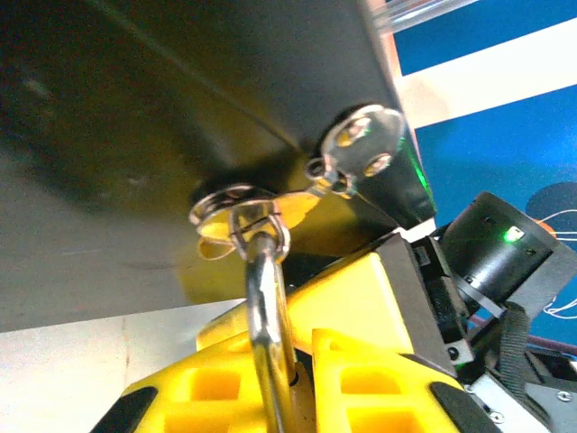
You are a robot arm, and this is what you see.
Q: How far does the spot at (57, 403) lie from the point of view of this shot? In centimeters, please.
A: Approximately 12.5 cm.
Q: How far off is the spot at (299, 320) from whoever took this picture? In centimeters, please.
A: The camera is 11.0 cm from the spot at (299, 320).
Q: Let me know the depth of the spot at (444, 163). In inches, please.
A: Its depth is about 24.2 in.
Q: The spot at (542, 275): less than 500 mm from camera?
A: yes
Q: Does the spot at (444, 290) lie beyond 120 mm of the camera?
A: yes
